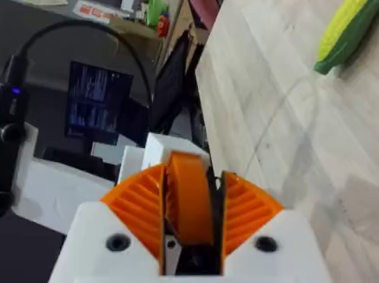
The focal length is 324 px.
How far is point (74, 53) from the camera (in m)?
3.261
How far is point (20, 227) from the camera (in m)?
2.119
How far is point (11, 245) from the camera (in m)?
2.009
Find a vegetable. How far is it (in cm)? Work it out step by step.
Pixel: (348, 31)
Endpoints: (328, 22), (361, 42)
Span in the image = √((361 − 328)² + (42 − 22)²) = 39 px
Physical span ≈ 3.5 cm
Depth = focal length × physical span ÷ span in the image = 324 × 3.5 ÷ 39 = 29.1 cm
